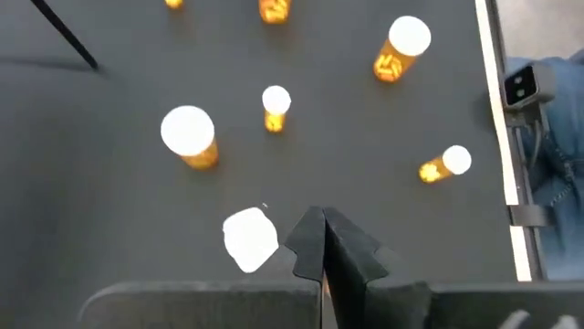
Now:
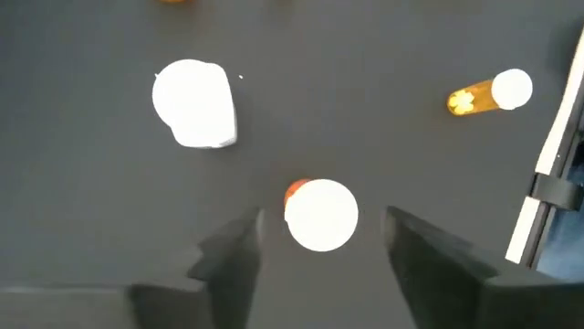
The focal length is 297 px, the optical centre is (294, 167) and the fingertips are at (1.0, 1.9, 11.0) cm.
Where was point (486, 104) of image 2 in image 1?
[447, 171]
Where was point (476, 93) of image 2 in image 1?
[437, 164]
